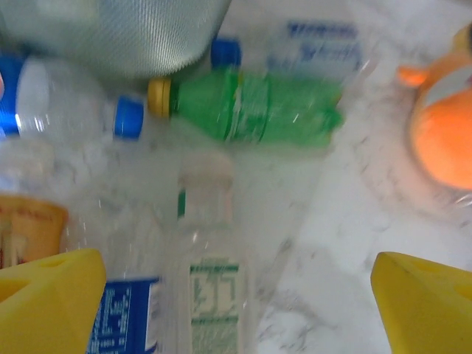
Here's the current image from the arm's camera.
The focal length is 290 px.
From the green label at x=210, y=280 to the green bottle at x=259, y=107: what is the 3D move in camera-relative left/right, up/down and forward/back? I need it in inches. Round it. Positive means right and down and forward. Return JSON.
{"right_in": 1, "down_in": -4, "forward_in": 2}
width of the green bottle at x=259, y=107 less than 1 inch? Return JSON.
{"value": false}
